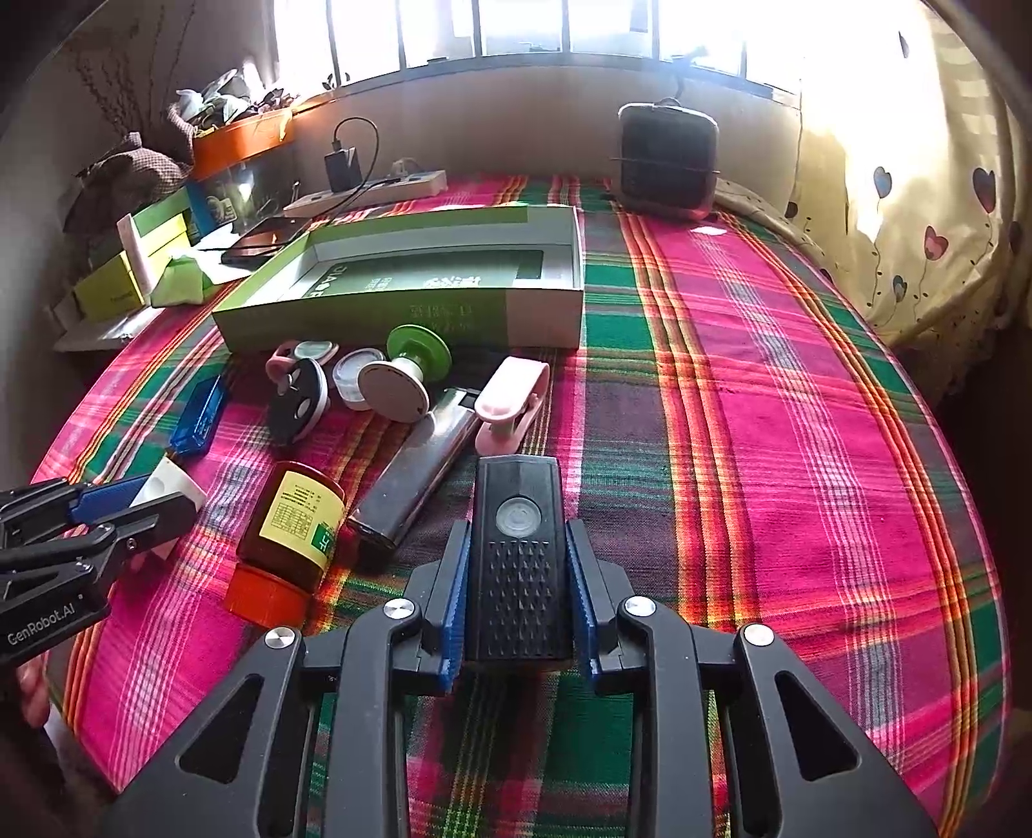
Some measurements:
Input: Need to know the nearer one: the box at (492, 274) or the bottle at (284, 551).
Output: Pretty sure it's the bottle.
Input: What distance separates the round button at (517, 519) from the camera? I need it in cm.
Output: Its depth is about 11 cm.
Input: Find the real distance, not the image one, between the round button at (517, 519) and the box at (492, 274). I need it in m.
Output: Around 0.20 m.
